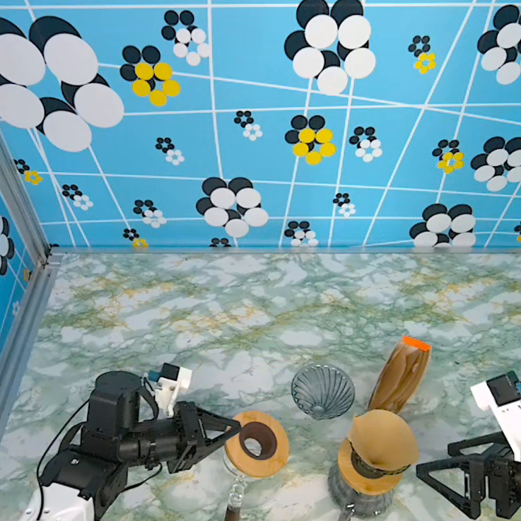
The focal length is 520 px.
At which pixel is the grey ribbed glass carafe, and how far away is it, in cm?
(353, 502), 79.0 cm
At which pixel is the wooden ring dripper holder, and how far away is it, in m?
(367, 482), 0.781 m
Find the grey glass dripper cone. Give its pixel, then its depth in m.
(320, 391), 0.952 m
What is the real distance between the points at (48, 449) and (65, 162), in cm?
66.2
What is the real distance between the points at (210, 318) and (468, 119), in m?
0.649
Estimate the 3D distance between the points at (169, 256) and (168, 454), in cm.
62.1
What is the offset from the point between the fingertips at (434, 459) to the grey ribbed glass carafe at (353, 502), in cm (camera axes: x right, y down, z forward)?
-7.5, 11.0, 14.4
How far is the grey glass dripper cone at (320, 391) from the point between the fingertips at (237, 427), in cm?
23.5
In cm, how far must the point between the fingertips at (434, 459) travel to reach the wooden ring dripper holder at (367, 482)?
16.5
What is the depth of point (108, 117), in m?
1.010
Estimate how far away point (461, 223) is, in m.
1.213
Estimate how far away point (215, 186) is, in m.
1.147
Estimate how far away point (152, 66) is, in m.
0.937
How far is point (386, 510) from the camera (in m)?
0.839
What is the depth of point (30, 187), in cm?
113.0
